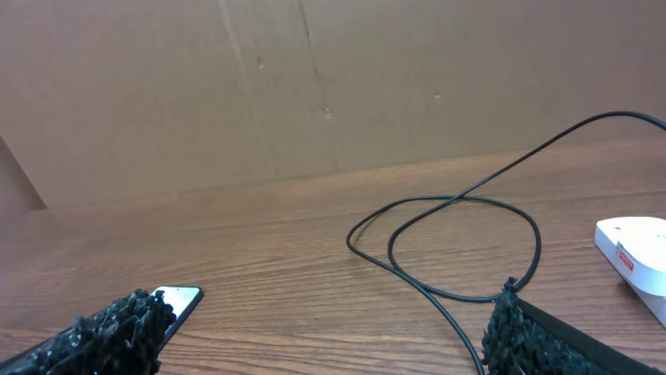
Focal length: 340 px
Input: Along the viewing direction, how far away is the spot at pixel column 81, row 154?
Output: 79 cm
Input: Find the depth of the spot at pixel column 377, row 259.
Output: 39 cm
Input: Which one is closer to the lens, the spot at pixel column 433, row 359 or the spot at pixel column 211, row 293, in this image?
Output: the spot at pixel column 433, row 359
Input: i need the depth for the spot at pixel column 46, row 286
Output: 53 cm
